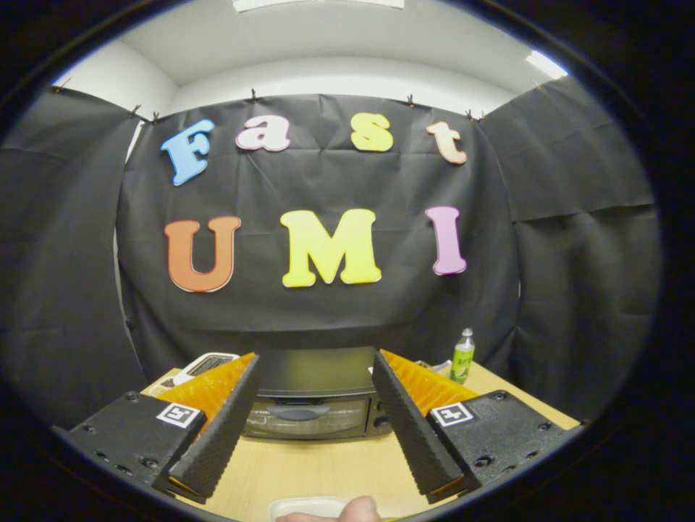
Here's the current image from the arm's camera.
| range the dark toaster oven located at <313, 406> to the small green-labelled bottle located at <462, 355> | 44 centimeters. |
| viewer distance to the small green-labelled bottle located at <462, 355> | 55 centimeters. |
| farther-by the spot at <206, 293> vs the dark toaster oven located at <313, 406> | 40 centimeters. |
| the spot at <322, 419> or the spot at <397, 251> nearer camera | The spot at <322, 419>. |
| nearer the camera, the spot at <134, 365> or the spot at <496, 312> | The spot at <134, 365>. |
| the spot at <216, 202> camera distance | 79 centimeters. |
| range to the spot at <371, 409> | 34 centimeters. |
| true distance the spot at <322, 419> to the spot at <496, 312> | 93 centimeters. |
